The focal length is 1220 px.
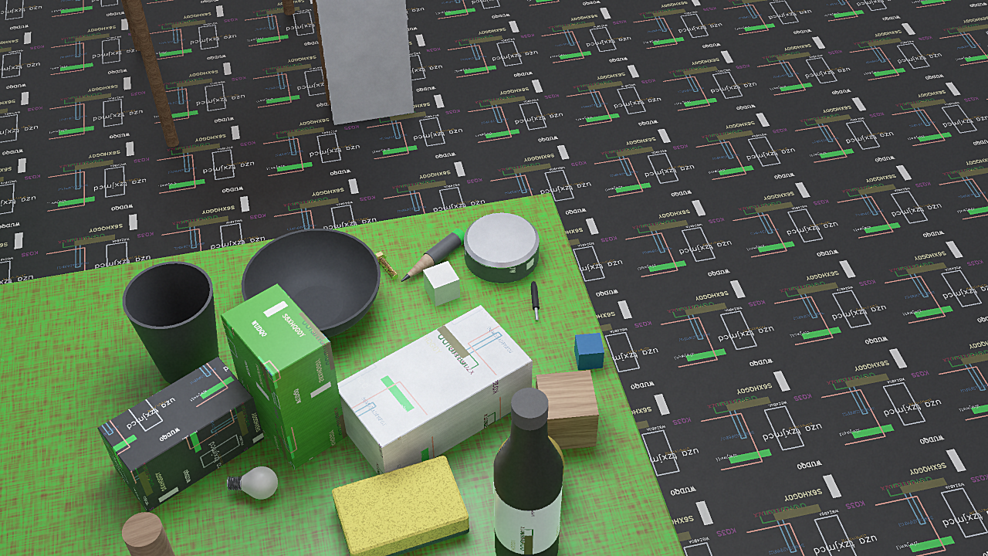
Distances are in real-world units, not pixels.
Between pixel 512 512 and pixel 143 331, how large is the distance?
0.415 metres

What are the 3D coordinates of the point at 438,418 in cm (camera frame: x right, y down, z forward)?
(-5.4, 13.5, 117.2)

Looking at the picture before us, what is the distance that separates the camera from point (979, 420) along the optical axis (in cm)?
225.1

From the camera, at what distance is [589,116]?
2825 millimetres

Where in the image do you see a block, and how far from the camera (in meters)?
[570,408], 1.188 meters

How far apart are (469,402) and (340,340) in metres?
0.199

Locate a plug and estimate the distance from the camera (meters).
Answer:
[535, 300], 1.342 meters

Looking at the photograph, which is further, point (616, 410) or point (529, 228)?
point (529, 228)

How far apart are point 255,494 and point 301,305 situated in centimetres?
25.1

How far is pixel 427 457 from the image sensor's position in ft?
3.955

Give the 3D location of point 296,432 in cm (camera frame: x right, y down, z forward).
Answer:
(-19.0, 14.8, 117.0)

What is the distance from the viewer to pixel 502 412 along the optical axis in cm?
124.0

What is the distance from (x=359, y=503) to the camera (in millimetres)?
1148

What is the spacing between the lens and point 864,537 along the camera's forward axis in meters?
2.093

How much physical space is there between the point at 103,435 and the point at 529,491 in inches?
16.52

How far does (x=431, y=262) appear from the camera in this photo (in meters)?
1.374

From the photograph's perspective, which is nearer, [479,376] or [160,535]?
[160,535]

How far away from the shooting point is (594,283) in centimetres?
248.4
